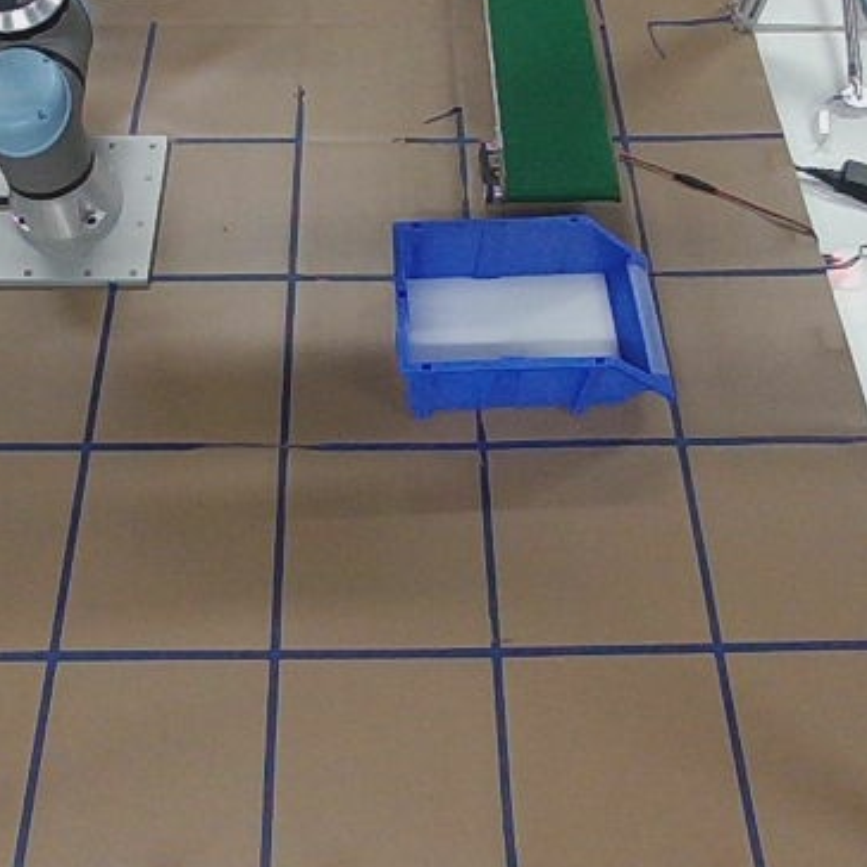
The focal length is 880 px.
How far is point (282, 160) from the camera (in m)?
1.28
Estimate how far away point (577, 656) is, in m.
0.94
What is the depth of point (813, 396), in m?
1.09
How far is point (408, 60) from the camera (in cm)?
138.1
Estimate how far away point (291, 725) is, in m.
0.91
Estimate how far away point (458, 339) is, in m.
1.10
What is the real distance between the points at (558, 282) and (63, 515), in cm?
67.2
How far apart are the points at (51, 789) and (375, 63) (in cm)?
105.6
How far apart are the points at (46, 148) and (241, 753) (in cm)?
71.6
